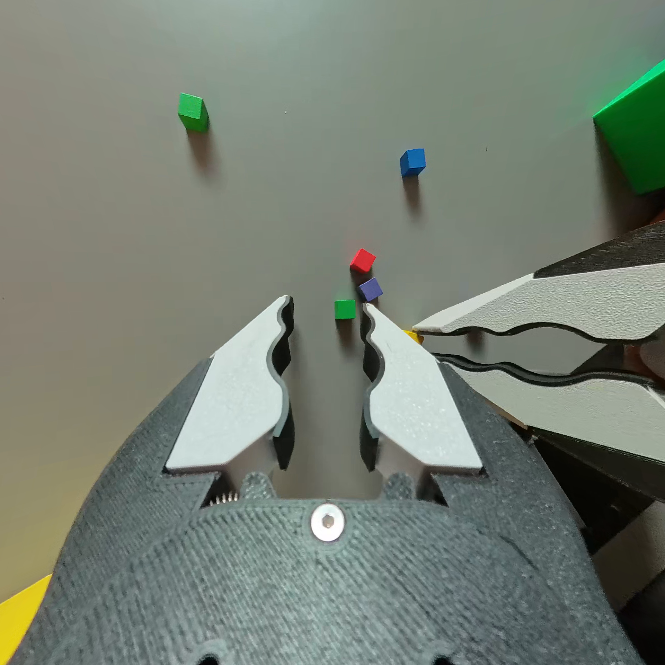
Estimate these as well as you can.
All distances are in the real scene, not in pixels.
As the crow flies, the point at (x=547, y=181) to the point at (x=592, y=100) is 0.058 metres.
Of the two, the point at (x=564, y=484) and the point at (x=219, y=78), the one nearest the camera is the point at (x=219, y=78).
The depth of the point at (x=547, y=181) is 0.176 metres.
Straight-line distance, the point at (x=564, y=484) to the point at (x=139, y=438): 0.256 metres.
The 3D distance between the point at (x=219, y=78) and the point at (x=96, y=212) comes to 0.093 metres.
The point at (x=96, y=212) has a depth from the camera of 0.140 metres.
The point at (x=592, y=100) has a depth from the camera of 0.176 metres.
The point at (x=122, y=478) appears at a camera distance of 0.060 metres.
